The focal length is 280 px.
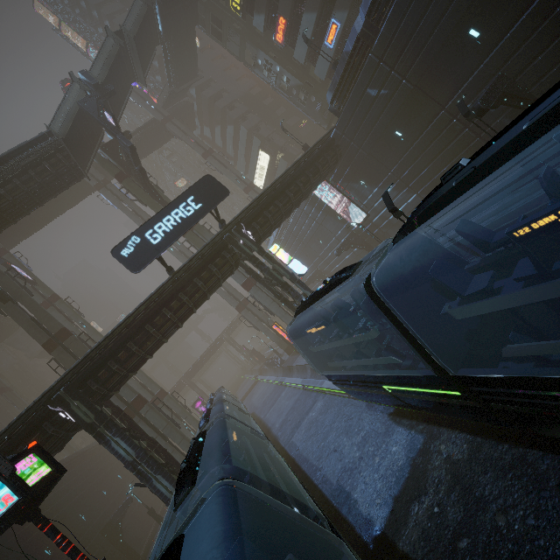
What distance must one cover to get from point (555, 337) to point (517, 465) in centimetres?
381

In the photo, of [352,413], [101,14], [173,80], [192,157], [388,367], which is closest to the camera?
[388,367]

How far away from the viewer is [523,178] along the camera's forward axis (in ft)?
51.6

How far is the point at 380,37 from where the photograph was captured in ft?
56.4

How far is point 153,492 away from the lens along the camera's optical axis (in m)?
14.8

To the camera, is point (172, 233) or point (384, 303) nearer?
point (384, 303)

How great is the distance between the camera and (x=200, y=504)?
5.36 metres

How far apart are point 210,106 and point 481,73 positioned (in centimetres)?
4669

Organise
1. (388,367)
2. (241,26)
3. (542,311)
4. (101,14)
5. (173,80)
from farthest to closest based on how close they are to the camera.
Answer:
(101,14)
(173,80)
(241,26)
(388,367)
(542,311)

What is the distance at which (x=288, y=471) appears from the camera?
1041 cm

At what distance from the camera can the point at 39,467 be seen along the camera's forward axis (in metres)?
9.05

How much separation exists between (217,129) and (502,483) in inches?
2348

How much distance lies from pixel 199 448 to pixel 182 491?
2751mm

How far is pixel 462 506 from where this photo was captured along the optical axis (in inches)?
289

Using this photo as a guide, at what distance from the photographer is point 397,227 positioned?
27484 mm

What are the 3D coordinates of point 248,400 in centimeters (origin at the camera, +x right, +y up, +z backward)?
(-574, -2162, -5031)

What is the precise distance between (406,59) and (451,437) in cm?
2043

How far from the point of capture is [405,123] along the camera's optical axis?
20.1 meters

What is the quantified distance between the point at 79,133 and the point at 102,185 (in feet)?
51.9

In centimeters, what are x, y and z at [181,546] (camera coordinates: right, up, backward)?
(-137, -369, -388)

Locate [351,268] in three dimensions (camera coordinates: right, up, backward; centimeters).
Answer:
(202, 33, -792)

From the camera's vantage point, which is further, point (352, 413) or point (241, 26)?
point (241, 26)

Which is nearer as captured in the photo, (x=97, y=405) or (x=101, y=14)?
(x=97, y=405)
